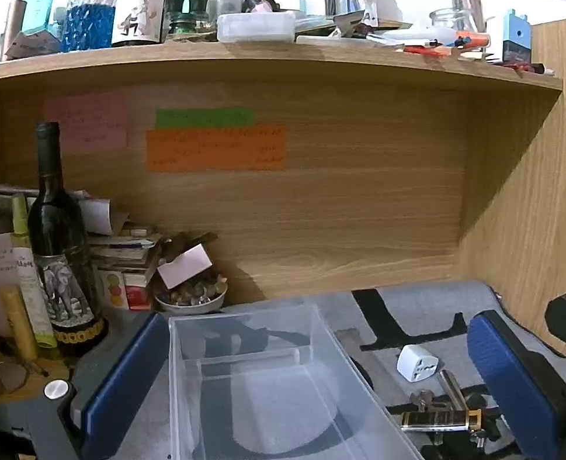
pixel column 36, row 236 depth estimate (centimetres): 31.3
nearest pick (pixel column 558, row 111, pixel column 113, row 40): pixel column 113, row 40
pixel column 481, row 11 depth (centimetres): 41.3
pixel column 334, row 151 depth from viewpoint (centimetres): 52.9
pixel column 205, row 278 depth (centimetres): 50.6
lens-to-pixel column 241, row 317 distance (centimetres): 37.2
